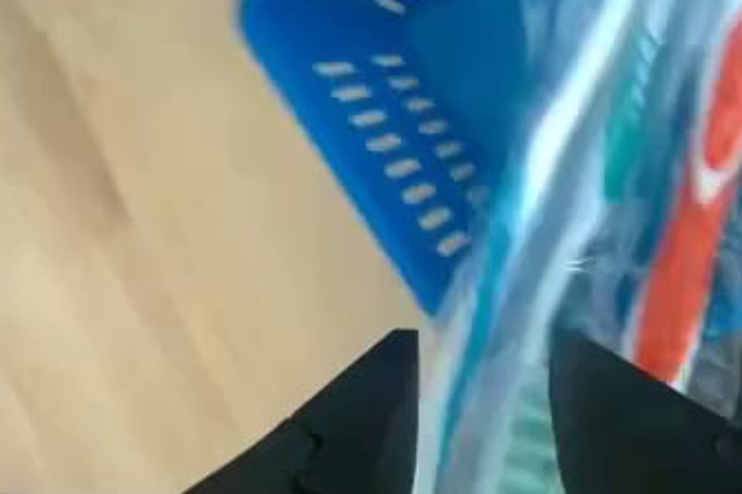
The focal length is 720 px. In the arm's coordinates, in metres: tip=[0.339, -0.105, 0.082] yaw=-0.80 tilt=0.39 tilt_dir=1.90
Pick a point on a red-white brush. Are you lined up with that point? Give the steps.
Red-white brush: at (714, 120)
Where the gripper would land: (525, 322)
Gap right in the image: about 0.028 m
Gap up in the image: about 0.034 m
Image right, in the arm's axes = (cos(yaw), sin(yaw)) = (cos(-0.80), sin(-0.80)) = (0.697, -0.717)
Image up, in the arm's axes = (-sin(yaw), cos(yaw)) = (0.717, 0.697)
Move = gap right * image right + gap up * image up = 0.028 * (0.697, -0.717) + 0.034 * (0.717, 0.697) = (0.044, 0.004) m
Target = tip + move = (0.339, -0.105) + (0.044, 0.004) = (0.383, -0.101) m
Length of the move = sqrt(0.044^2 + 0.004^2) = 0.044 m
Lined up (within 0.02 m)? 0.044 >= 0.02, so no
